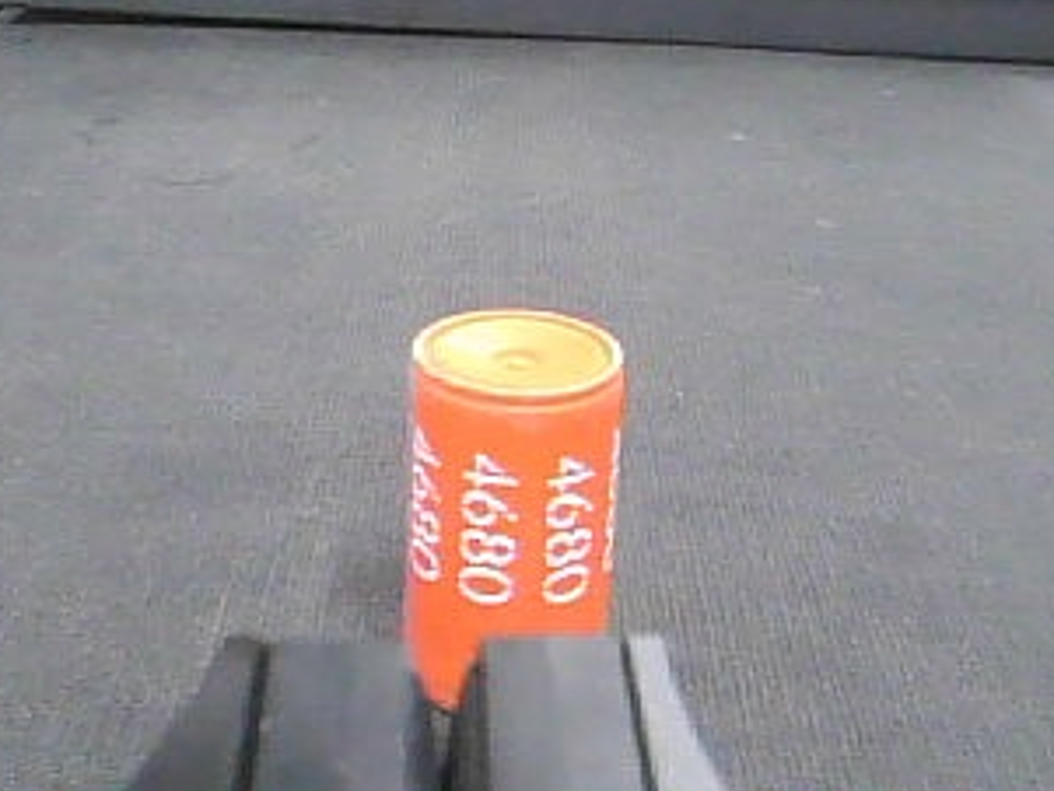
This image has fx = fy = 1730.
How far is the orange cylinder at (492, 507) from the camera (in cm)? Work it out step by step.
Actual size ~ 4.3 cm
Opposite edges: (410, 505), (613, 511)
Size in pixels = sqrt((613 - 410)**2 + (511 - 505)**2) = 203 px
Depth = focal length * actual size / size in pixels = 1730 * 4.3 / 203 = 36.6 cm
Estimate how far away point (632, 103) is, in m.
0.83
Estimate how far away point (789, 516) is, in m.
0.47
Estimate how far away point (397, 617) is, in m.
0.41
